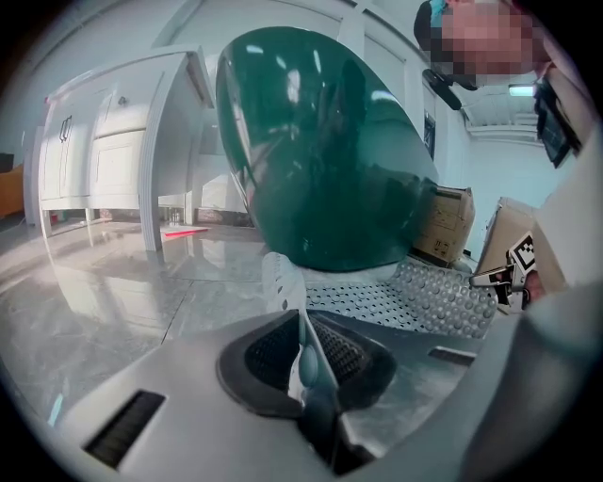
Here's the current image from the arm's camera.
| est. distance the surface at (301, 242) to the surface at (405, 320) (cm) | 36 |
| farther target (the surface at (333, 242), the surface at (275, 190)) | surface at (333, 242) |
| the surface at (378, 214) depth value (cm) | 43 |
